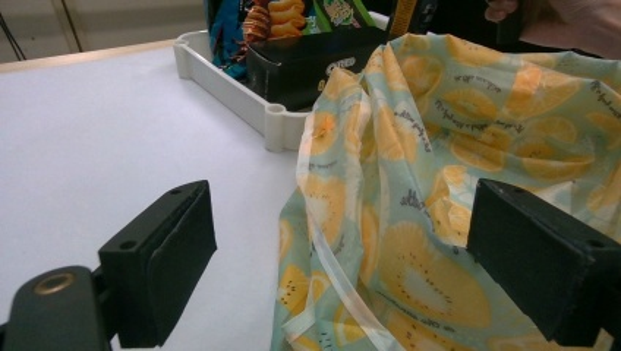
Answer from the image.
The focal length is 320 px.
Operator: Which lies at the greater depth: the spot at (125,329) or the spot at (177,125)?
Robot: spot at (177,125)
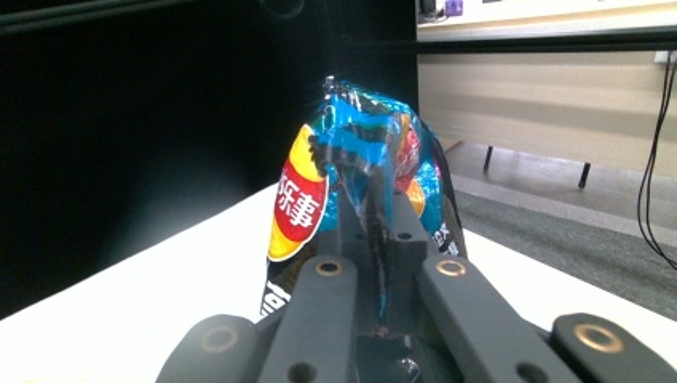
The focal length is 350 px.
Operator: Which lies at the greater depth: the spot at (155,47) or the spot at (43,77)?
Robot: spot at (155,47)
